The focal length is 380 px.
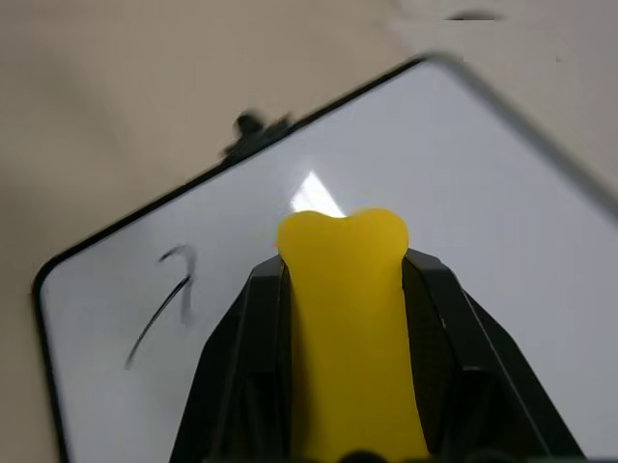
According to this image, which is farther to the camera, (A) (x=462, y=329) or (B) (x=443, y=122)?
(B) (x=443, y=122)

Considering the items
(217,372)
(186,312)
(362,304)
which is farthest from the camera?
(186,312)

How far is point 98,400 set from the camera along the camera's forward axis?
0.129 meters

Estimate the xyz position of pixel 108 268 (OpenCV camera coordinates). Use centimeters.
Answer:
(-7.8, 1.5, 15.0)

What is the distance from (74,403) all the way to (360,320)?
0.358 feet

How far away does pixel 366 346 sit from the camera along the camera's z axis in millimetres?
85

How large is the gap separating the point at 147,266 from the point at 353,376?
0.099 m

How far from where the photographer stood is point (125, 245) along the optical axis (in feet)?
0.504

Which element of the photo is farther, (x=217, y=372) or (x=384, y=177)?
(x=384, y=177)

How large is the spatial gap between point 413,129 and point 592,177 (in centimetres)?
6.7

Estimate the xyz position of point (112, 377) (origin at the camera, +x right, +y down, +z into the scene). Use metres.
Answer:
(-0.067, 0.051, 0.132)

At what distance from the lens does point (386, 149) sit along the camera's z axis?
0.150 m

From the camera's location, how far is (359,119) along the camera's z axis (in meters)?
0.158

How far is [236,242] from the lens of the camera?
0.145 metres

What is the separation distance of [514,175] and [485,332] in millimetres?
91

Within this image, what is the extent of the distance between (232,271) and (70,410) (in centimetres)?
7.2

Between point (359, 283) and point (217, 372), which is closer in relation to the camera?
point (217, 372)

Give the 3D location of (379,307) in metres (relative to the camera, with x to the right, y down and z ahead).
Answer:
(0.018, 0.018, 0.089)

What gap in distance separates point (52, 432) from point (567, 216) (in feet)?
0.622

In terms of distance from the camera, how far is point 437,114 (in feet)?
0.499

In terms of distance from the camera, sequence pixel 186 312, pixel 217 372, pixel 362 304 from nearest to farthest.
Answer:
pixel 217 372, pixel 362 304, pixel 186 312

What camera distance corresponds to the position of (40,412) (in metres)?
0.133

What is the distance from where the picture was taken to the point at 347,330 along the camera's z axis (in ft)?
0.284
